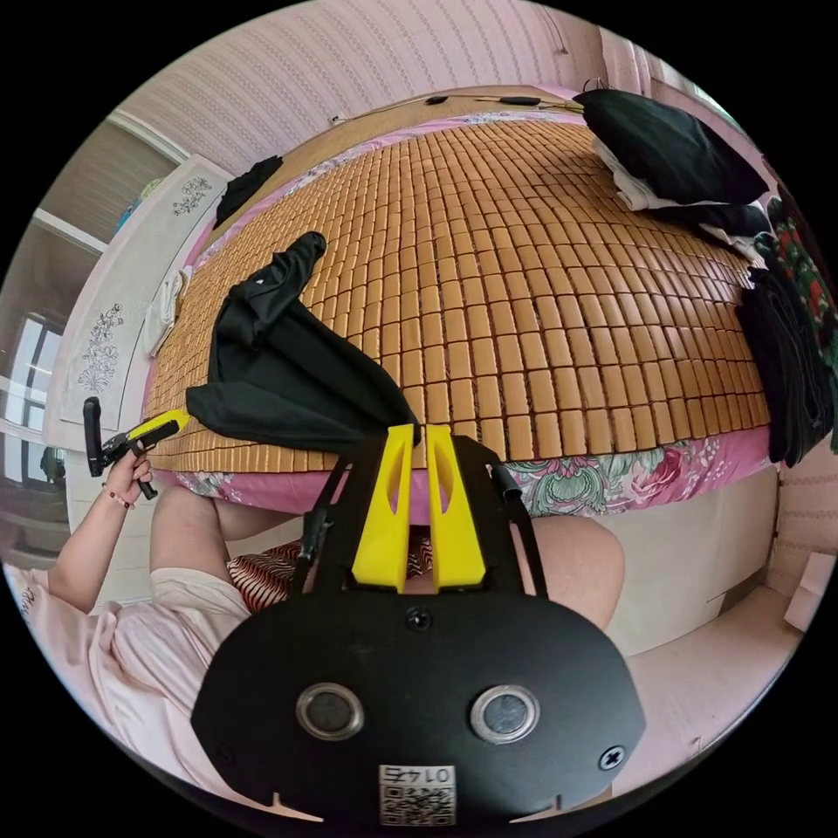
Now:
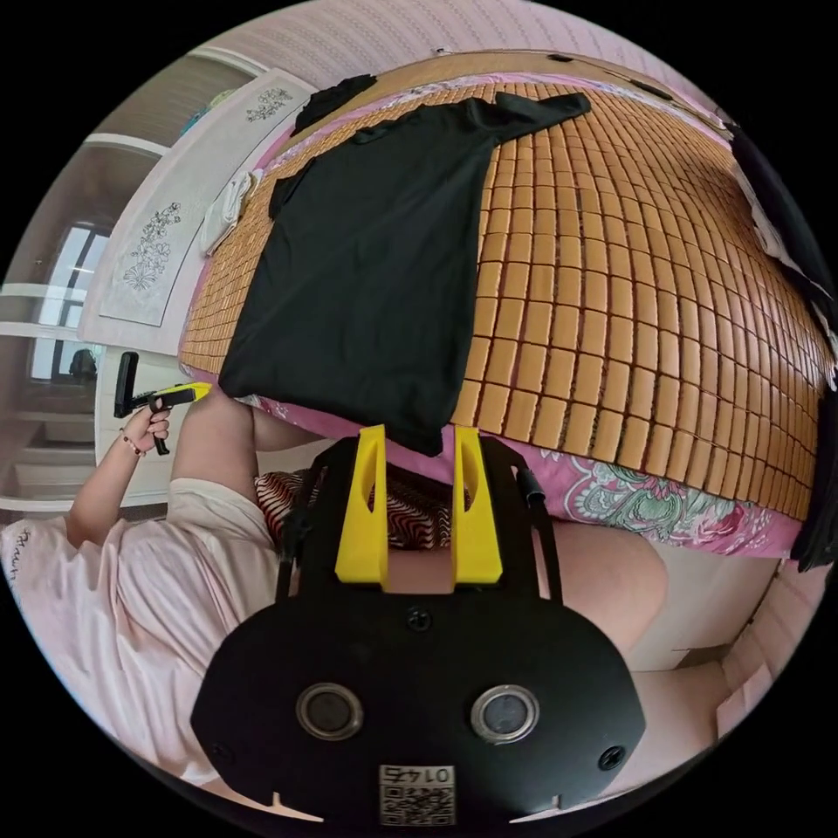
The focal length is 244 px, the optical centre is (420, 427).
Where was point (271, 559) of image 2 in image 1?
hidden
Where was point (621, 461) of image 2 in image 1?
[514, 457]
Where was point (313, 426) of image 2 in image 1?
[265, 502]
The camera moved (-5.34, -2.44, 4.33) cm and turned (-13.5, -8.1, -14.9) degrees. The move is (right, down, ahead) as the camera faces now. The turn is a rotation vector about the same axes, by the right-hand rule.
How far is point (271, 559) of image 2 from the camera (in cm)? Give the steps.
Match in image 1: hidden, so can't triangulate
Depth ≈ 26.4 cm
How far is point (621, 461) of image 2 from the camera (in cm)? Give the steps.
Match in image 1: (514, 457)
Lens distortion: too large to triangulate
Depth ≈ 15.9 cm
